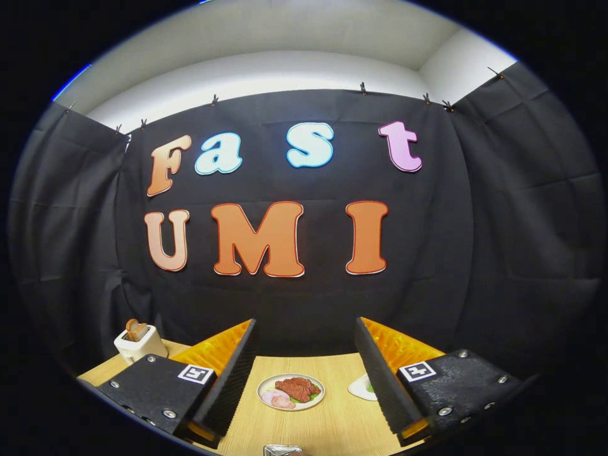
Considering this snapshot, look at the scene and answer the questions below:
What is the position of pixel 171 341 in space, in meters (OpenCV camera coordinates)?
(-0.755, 0.721, 0.822)

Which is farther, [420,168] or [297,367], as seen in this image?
[420,168]

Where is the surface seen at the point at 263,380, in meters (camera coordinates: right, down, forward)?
(-0.127, 0.536, 0.459)

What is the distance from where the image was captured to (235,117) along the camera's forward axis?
0.78 meters

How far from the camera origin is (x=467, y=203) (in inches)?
27.92

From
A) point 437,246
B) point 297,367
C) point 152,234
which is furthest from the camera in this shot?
point 152,234

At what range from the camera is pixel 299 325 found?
73.8cm

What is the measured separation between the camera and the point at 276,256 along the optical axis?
74.2cm

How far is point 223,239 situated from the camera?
75.4cm

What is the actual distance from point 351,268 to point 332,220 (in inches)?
8.30

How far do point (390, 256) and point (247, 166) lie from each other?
0.68 metres

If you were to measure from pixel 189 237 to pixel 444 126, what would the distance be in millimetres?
1306

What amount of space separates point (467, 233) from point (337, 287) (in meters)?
0.64

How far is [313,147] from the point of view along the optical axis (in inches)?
29.62

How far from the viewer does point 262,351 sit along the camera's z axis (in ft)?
2.44

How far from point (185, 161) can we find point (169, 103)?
0.64 meters

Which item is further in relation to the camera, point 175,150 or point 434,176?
point 175,150

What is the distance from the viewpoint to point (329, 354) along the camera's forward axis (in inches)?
28.70

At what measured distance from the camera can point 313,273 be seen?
2.427ft

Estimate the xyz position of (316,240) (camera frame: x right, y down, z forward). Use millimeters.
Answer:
(44, 50, 741)

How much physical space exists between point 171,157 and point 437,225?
1.23m

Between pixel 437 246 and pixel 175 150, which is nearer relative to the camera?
pixel 437 246

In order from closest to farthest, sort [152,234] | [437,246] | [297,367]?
1. [297,367]
2. [437,246]
3. [152,234]
